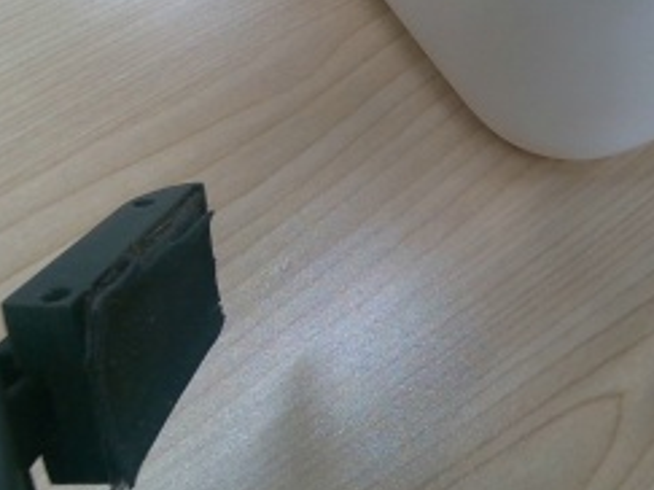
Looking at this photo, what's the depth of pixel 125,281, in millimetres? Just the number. 78
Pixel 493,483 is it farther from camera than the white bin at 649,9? yes
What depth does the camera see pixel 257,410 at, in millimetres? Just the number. 137
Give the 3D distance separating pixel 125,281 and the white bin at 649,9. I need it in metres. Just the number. 0.10
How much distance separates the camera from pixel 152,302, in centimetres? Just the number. 8
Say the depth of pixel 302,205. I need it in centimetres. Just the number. 16
